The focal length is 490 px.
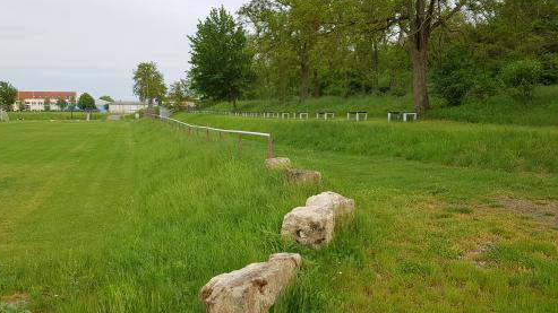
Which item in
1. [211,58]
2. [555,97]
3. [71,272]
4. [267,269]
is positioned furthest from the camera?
[211,58]

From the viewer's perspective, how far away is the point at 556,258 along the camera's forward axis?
5825 mm

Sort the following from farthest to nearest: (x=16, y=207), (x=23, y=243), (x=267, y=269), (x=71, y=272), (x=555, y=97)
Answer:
(x=555, y=97) > (x=16, y=207) > (x=23, y=243) > (x=71, y=272) > (x=267, y=269)

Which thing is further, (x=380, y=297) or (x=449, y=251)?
(x=449, y=251)

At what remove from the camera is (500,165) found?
13.3 m

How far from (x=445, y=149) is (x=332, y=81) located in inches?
1823

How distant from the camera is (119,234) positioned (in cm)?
815

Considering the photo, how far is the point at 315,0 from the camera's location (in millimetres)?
23187

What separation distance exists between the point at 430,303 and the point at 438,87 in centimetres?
2261

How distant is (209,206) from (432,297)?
4.55 meters

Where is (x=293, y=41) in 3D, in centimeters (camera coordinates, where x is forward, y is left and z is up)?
(3009, -88, 698)

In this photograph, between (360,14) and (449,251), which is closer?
(449,251)

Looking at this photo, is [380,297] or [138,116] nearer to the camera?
[380,297]

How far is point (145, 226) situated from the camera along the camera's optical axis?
27.1 ft

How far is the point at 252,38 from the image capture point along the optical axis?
49683 millimetres

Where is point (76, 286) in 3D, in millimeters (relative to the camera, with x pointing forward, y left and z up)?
(5520, 2326, -1494)

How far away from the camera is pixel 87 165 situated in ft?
60.1

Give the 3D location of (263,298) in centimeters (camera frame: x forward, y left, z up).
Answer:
(409, 13, -119)

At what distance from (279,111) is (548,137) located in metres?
34.8

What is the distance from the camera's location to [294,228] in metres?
6.01

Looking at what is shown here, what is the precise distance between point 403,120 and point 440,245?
17.8m

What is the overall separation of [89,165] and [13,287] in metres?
13.3

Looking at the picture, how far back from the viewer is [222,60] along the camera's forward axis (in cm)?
6046
